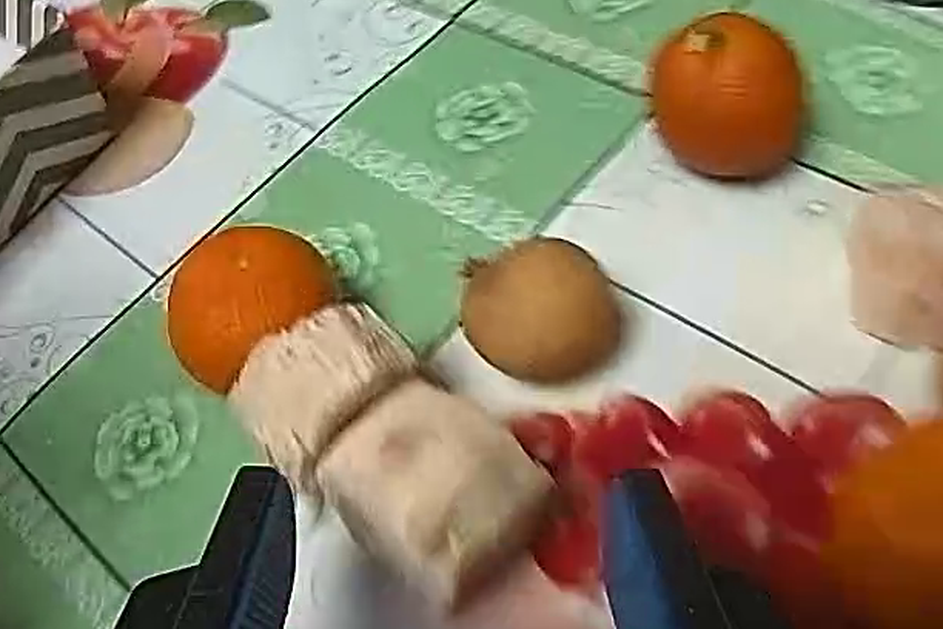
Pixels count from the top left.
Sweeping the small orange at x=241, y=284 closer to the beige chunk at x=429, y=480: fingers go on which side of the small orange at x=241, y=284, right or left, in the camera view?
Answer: left
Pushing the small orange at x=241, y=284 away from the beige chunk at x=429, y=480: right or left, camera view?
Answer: left
